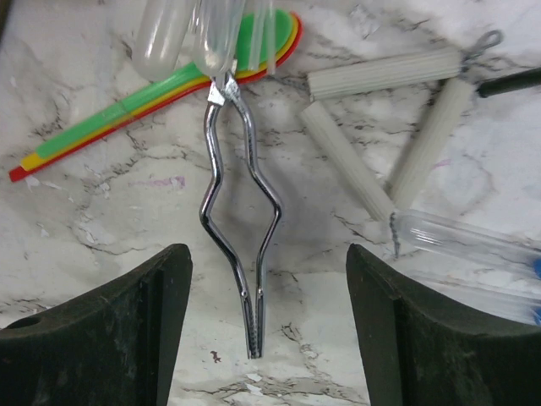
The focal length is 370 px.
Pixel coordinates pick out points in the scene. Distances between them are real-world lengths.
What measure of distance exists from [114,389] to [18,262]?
0.146 meters

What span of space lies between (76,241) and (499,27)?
20.6cm

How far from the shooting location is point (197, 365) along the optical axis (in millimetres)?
213

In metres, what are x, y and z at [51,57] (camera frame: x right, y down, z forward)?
(-0.088, -0.058, 0.149)

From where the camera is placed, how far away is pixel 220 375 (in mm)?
215

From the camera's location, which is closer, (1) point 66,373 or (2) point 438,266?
(1) point 66,373

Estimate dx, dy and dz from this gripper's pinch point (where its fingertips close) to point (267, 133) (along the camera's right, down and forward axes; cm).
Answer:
(0.0, -4.9, 0.5)

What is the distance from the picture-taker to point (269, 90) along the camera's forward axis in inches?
5.81

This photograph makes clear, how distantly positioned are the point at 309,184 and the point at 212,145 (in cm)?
4.5

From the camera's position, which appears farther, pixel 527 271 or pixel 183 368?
pixel 183 368

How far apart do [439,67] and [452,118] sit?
0.021 meters

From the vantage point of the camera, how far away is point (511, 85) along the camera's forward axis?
12.5 centimetres

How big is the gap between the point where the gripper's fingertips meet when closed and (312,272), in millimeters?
41

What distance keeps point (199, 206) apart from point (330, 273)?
0.071m

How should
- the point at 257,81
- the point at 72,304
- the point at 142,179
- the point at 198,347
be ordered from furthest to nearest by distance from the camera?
the point at 198,347, the point at 142,179, the point at 257,81, the point at 72,304

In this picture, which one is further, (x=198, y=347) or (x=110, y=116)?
(x=198, y=347)

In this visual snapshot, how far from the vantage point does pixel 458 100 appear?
13.6cm

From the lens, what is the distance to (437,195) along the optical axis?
0.524ft

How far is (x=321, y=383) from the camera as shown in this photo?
0.211 meters

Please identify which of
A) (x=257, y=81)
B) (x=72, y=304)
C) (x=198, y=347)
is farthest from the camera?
(x=198, y=347)

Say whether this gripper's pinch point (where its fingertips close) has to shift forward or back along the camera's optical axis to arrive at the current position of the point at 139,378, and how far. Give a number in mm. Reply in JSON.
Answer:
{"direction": "back", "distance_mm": 53}

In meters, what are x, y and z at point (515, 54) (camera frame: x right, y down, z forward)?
(0.093, -0.056, 0.135)

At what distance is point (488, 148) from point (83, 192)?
0.180 m

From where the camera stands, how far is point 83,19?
5.59 inches

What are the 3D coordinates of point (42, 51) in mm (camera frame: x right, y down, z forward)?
(-91, -61, 148)

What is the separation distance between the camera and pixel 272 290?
0.187 m

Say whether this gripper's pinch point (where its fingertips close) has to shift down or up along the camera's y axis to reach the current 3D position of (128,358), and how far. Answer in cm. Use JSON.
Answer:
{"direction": "down", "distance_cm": 1.8}
